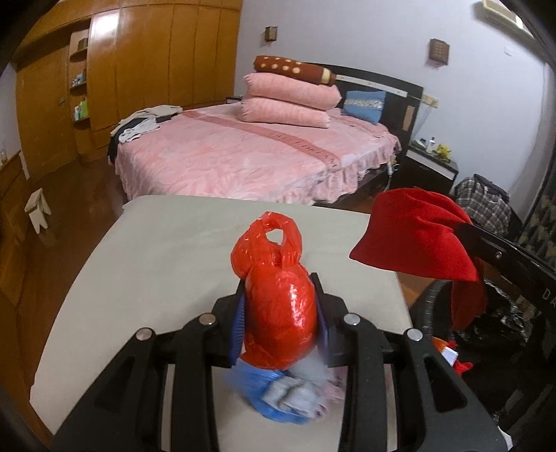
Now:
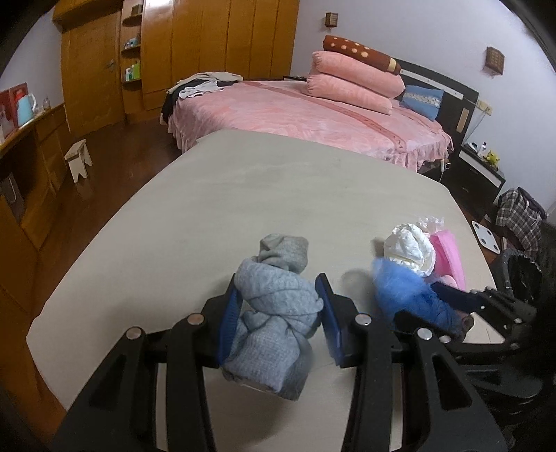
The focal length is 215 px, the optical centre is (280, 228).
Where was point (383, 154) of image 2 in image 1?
[313, 178]
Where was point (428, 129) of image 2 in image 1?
[370, 134]
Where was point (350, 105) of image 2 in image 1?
[285, 125]
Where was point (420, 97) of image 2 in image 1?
[361, 102]
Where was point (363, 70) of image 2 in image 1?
[296, 87]
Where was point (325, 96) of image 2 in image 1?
[260, 120]
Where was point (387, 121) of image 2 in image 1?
[324, 137]
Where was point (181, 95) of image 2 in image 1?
[121, 138]
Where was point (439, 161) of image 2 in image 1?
[385, 165]
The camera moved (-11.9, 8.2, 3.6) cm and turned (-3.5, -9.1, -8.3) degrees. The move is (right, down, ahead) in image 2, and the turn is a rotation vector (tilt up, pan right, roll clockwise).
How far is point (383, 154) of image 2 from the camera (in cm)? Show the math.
Same point in image 1: (313, 178)
Lens distortion: too large to triangulate
Depth by eye ≈ 74.4 cm
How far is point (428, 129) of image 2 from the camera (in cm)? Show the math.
Same point in image 1: (370, 134)
Lens distortion: too large to triangulate
Depth by eye ≈ 122.4 cm
